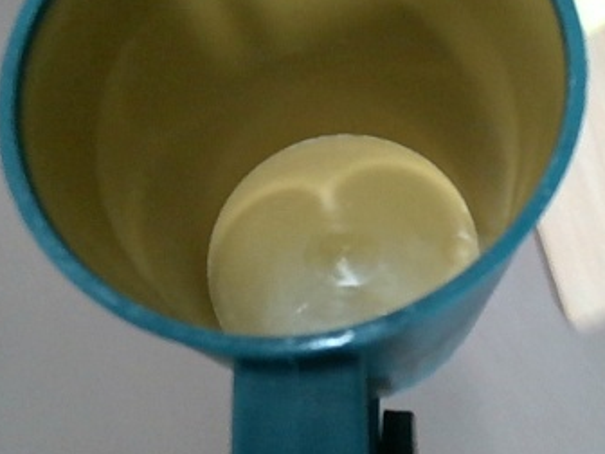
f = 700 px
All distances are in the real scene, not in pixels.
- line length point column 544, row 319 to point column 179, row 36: 34 centimetres
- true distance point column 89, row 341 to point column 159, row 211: 29 centimetres
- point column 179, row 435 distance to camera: 44 centimetres
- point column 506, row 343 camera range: 42 centimetres
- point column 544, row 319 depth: 41 centimetres
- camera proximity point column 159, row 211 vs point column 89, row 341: point column 159, row 211
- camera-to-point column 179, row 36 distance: 13 centimetres
